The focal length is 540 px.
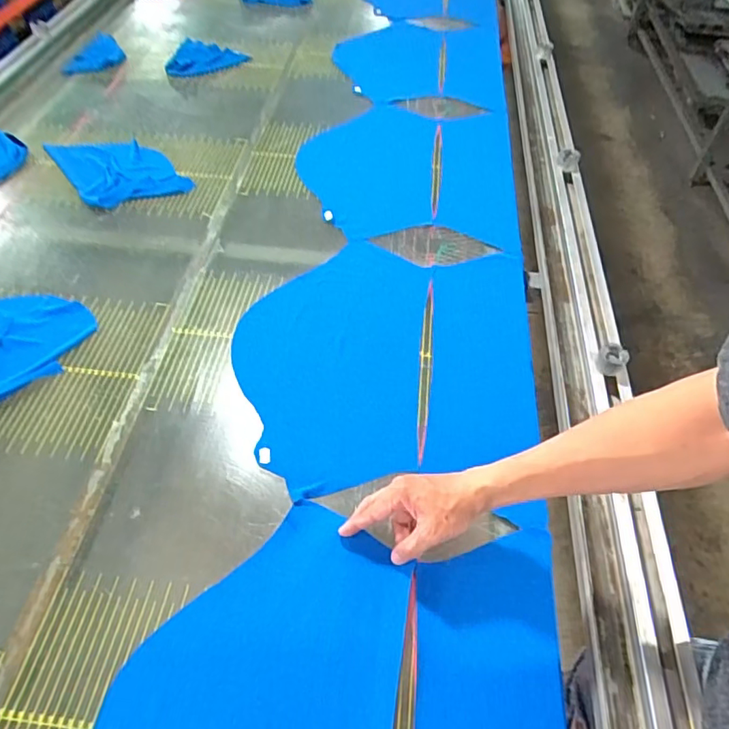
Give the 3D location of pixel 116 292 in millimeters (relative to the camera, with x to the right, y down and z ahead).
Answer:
(-411, -119, 891)

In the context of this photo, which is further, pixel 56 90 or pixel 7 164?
pixel 56 90

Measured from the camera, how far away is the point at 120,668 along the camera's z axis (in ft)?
1.79

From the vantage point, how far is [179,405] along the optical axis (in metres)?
0.74

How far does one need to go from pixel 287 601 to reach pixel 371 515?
0.13 meters

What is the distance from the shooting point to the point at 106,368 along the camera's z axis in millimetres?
780

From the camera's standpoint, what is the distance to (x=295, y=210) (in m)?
1.01

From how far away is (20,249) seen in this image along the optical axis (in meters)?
0.93

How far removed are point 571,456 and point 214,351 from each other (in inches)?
20.56

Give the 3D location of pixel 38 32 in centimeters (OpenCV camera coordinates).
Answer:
(-84.4, -86.0, 139.0)

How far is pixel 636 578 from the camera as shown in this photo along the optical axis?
1.967 feet

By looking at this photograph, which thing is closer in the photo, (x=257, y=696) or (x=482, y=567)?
(x=257, y=696)

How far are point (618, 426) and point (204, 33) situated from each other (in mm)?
1708

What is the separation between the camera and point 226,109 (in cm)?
125.2

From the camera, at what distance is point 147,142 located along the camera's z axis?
115.9cm

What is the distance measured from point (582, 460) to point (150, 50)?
1562mm

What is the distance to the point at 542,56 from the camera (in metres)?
1.28

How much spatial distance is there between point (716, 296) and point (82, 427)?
203.4 centimetres

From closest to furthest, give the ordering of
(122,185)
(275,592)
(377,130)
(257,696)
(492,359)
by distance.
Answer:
(257,696)
(275,592)
(492,359)
(122,185)
(377,130)

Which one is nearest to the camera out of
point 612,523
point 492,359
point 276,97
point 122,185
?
point 612,523

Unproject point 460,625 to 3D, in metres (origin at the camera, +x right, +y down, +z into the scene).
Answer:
(0.102, 0.278, 0.572)

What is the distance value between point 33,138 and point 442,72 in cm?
100.6

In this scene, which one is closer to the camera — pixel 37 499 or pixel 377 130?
pixel 37 499
